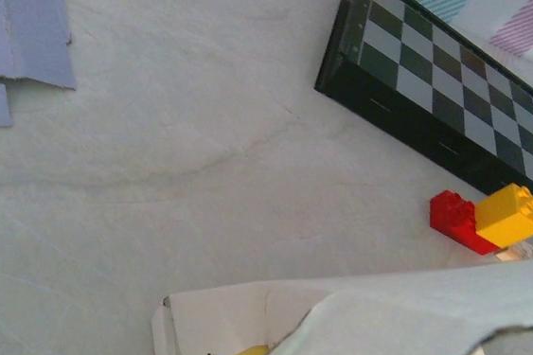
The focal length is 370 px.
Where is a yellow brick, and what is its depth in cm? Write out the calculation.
Pixel: (510, 217)
Edge pixels: (499, 190), (520, 241)
Span in pixels = √((520 - 499)² + (241 - 190)²) = 55 px
Physical span ≈ 4.5 cm
Distance from the camera = focal length · physical span / span in pixels = 370 · 4.5 / 55 = 30.3 cm
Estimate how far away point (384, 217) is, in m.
0.302
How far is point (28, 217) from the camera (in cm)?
18.6
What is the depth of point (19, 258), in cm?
17.7
